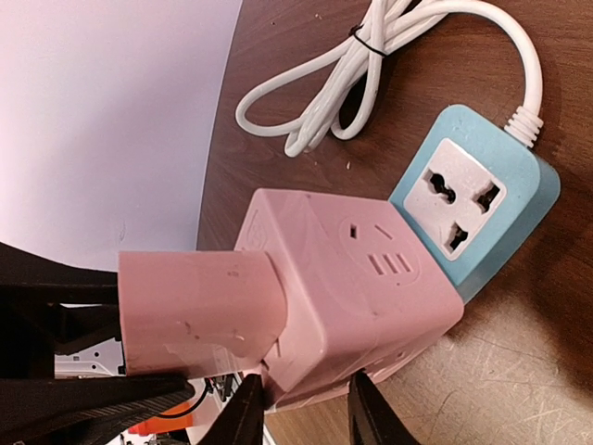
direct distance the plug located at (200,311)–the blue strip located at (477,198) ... 3.7 inches
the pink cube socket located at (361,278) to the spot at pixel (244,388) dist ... 1.8 inches
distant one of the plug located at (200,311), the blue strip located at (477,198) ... The blue strip
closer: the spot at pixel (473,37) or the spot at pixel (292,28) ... The spot at pixel (473,37)
